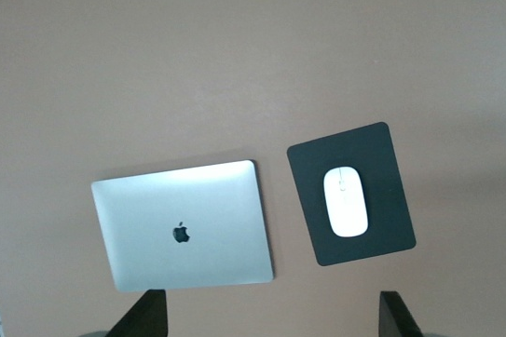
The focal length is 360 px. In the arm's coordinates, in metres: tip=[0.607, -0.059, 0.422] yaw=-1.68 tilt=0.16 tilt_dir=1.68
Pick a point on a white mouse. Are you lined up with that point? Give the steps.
White mouse: pixel (343, 190)
Where the gripper would land: (330, 180)
Gap right in the image: about 0.019 m
Gap up in the image: about -0.015 m
Image right, in the arm's axes = (cos(yaw), sin(yaw)) = (cos(-1.68), sin(-1.68)) = (-0.109, -0.994)
Image up, in the arm's axes = (-sin(yaw), cos(yaw)) = (0.994, -0.109)
Move = gap right * image right + gap up * image up = 0.019 * (-0.109, -0.994) + (-0.015) * (0.994, -0.109) = (-0.017, -0.017) m
Target = tip + move = (0.607, -0.059) + (-0.017, -0.017) = (0.590, -0.076) m
Distance to move = sqrt((-0.017)^2 + (-0.017)^2) = 0.024 m
Lined up (within 0.02 m)? 0.024 >= 0.02, so no
